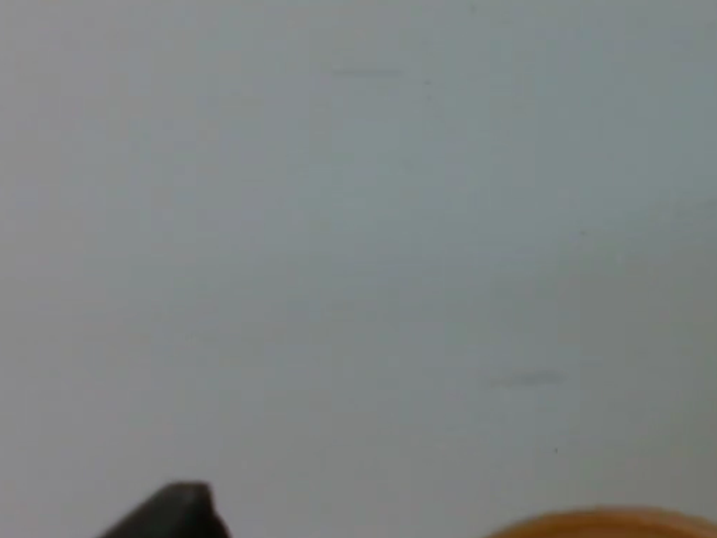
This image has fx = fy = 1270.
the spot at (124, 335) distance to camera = 30.2 cm
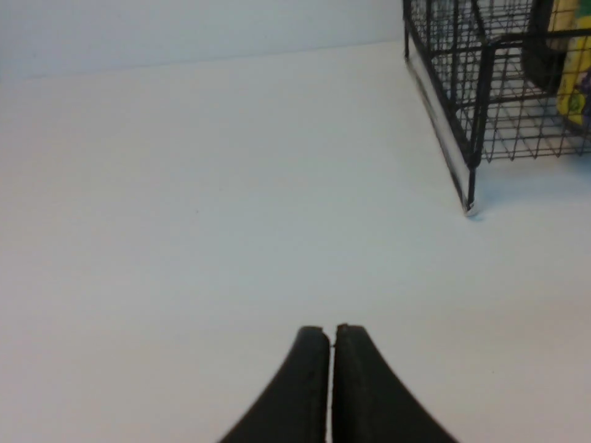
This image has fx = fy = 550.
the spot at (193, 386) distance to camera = 28.2 cm
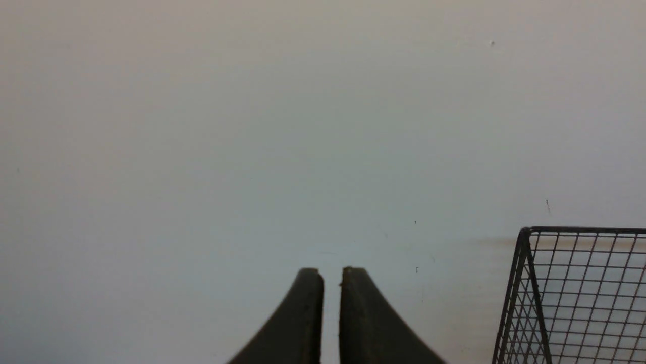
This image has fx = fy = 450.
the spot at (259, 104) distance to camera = 33.3 cm
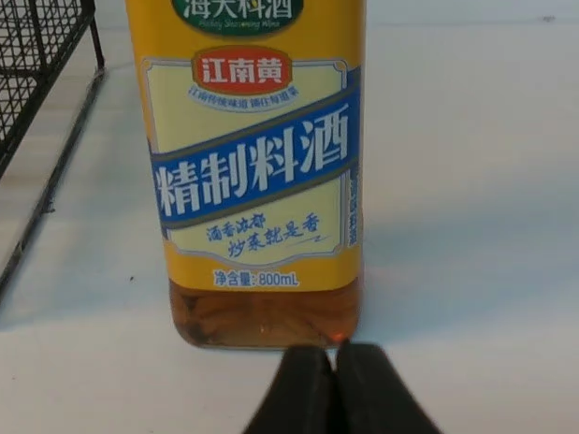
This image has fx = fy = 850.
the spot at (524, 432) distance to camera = 29.4 cm
